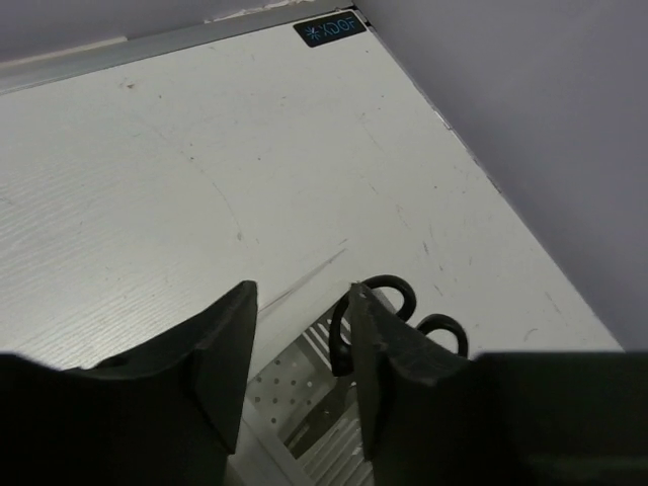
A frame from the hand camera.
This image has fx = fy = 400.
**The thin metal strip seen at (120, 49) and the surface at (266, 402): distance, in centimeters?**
Around 33cm.

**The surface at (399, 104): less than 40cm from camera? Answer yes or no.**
No.

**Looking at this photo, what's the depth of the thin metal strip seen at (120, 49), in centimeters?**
Around 35cm.

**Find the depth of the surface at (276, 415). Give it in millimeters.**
Around 282mm.

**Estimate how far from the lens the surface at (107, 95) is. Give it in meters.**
Around 0.32m.

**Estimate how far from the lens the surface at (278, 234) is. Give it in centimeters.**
Around 34cm.

